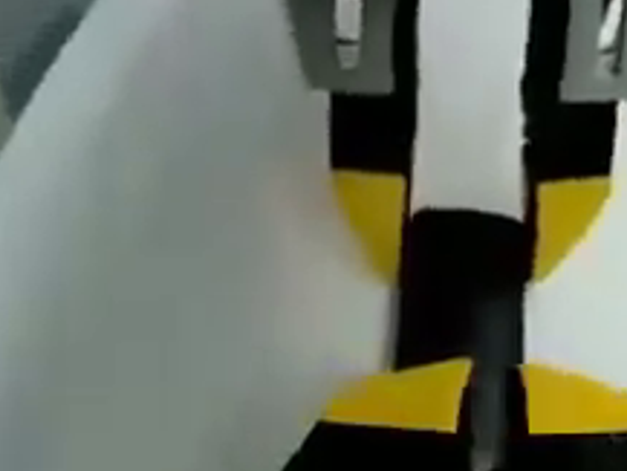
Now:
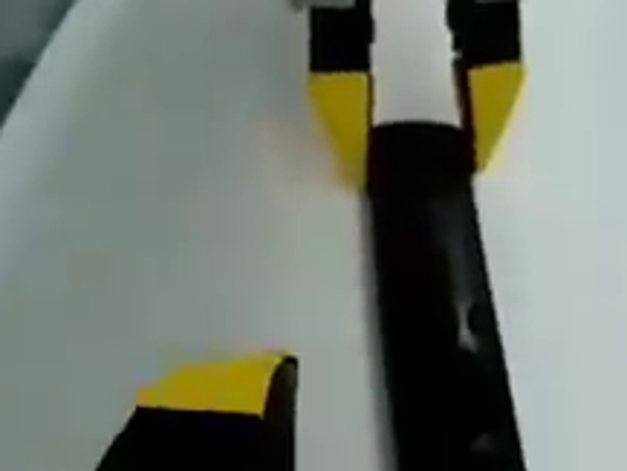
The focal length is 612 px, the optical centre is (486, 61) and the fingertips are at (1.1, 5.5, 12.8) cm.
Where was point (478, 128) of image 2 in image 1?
[542, 235]
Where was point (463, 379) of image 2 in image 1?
out of view
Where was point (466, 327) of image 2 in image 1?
out of view
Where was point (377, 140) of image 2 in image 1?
[413, 233]
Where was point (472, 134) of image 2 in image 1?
[534, 236]
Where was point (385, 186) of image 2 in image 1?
[418, 285]
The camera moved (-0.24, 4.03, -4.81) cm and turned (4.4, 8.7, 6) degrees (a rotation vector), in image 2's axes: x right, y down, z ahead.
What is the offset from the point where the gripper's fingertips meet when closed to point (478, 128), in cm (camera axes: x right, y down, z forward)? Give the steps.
Same point in image 1: (542, 235)
Lens distortion: small
Without the rotation = (542, 235) rotated by (-4.4, -8.7, -6) degrees = (470, 284)
Disparity in y = 284 - 128 = 156 px
Pixels from centre = 284 - 61 = 223 px
Depth = (focal length · move down - pixels from centre · move ahead) / disparity = (612 · 4.03 - 223 · (-4.81)) / 156 = (2466.36 - (-1072.63)) / 156 = 3538.99 / 156 = 22.7 cm
Right of the camera = (x - centre x) · depth / focal length = (478 - 486) · 22.7 / 612 = -0.3 cm
Down from the camera = (y - centre y) · depth / focal length = (128 - 61) · 22.7 / 612 = 2.5 cm
From the fingertips = (right, down, depth) - fingertips = (-0.3, 2.5, 22.7) - (1.1, 5.5, 12.8) = (-1.4, -3.0, 9.9) cm
If I closed now, would that point be between the fingertips? no
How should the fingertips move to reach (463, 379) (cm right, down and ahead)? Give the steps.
Same point in image 1: out of view, so can't triangulate
Estimated depth ≈ 16.5 cm
Right of the camera ≈ -0.7 cm
Down from the camera ≈ 9.5 cm
From the fingertips = (right, down, depth) - fingertips = (-0.7, 9.5, 16.5) - (1.1, 5.5, 12.8) = (-1.8, 4.0, 3.7) cm
If I closed now, would that point be between the fingertips? no
